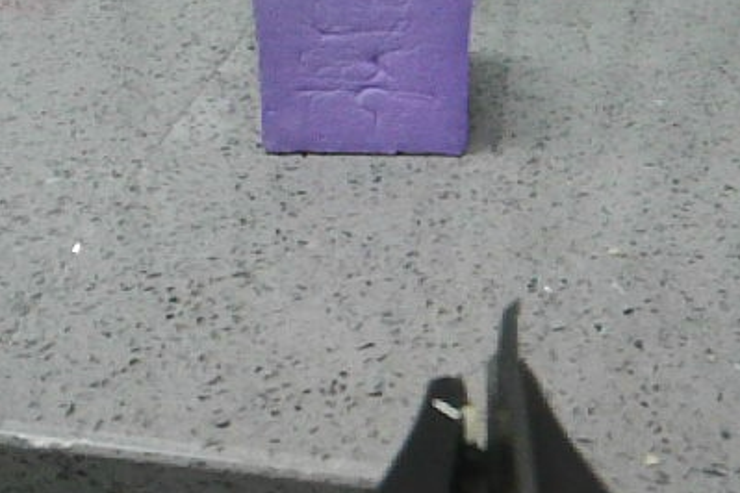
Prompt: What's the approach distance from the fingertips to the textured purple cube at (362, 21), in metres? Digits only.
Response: 0.148

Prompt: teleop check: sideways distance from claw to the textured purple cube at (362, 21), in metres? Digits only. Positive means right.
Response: -0.032

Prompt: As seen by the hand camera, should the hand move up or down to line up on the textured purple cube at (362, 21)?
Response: up

